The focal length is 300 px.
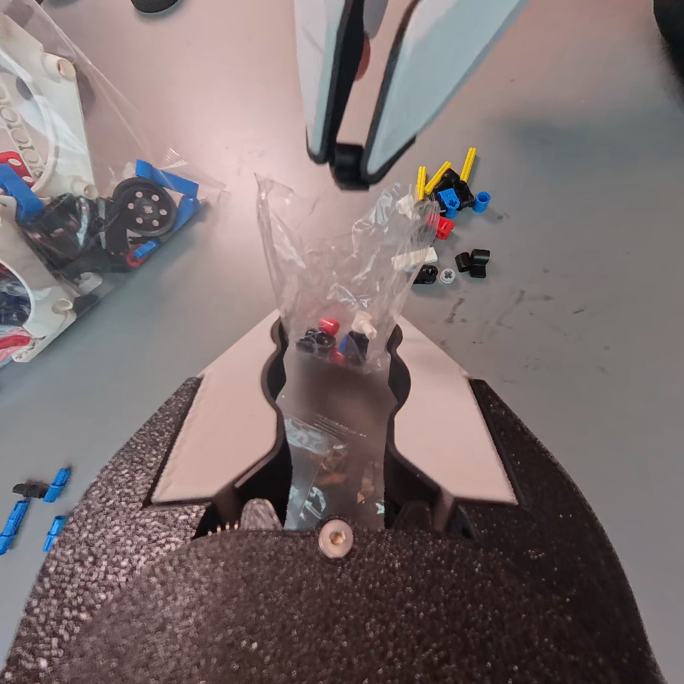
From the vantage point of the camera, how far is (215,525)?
0.060m

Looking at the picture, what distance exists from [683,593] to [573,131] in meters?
0.233

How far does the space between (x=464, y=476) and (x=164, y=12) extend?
381 mm

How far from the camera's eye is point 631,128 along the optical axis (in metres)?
0.176

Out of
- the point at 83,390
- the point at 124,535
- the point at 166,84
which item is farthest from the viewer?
the point at 166,84

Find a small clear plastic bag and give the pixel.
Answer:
(332, 265)

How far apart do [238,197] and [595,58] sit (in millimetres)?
240

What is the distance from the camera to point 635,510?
0.129 metres

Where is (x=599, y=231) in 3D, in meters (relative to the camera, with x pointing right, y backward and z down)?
(0.138, -0.162, -0.059)

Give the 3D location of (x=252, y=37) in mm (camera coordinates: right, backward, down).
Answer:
(-66, -226, -225)

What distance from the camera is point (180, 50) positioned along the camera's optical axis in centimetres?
23.1

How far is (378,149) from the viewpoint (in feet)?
0.244

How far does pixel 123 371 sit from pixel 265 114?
7.42 inches

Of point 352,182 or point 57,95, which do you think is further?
point 57,95

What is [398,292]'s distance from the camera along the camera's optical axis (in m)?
0.166

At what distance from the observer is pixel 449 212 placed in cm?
17.0

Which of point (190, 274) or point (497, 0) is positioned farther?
point (190, 274)

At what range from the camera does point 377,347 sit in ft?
0.416
